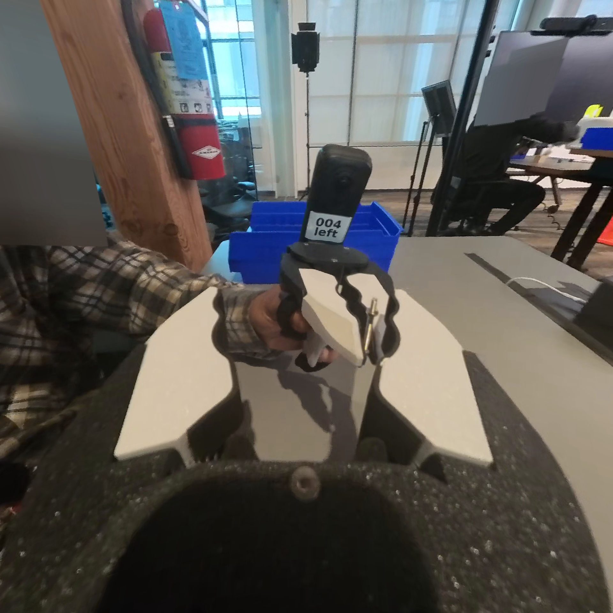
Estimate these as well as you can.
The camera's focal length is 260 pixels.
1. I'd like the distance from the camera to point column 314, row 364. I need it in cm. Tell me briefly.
About 18.9 centimeters from the camera.
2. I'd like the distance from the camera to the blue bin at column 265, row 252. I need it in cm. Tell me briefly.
About 43.5 centimeters from the camera.
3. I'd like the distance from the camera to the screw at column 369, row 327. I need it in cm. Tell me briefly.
About 14.1 centimeters from the camera.
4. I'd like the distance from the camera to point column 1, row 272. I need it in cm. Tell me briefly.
About 25.3 centimeters from the camera.
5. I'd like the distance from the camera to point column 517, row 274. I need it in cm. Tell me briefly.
About 50.5 centimeters from the camera.
